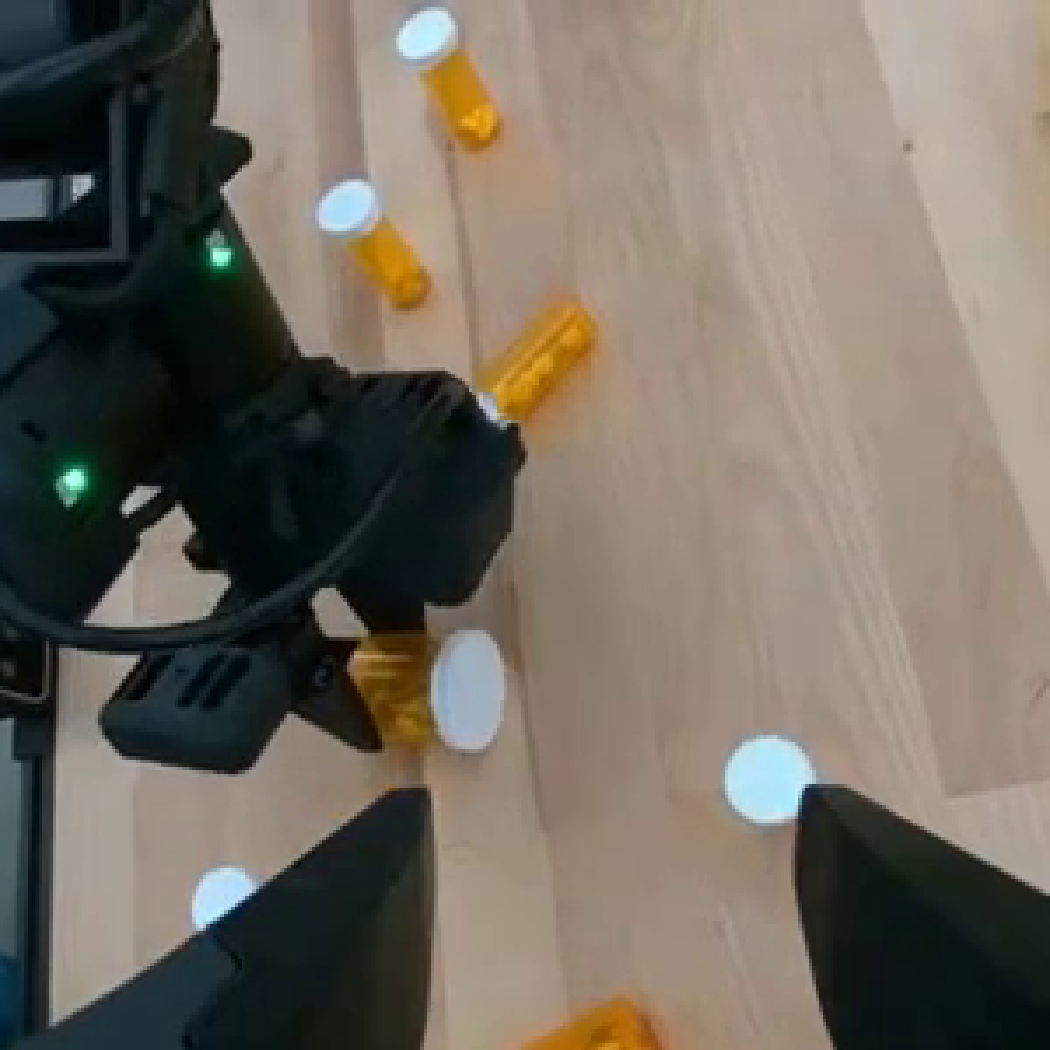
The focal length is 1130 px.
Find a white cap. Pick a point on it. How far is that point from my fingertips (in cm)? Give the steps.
Where the fingertips would meet: at (611, 829), depth ≈ 10.9 cm
White cap: at (771, 771), depth ≈ 33.3 cm
Ahead = object depth - fingertip depth = 33.3 - 10.9 = 22.4 cm
Right of the fingertips ≈ 6.9 cm
Down from the fingertips ≈ 2.1 cm
Total distance = √(ahead² + right² + down²) = √(22.4² + 6.9² + 2.1²) = 23.5 cm
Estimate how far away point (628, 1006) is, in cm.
38.1
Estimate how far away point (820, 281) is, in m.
0.443
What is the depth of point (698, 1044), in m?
0.376
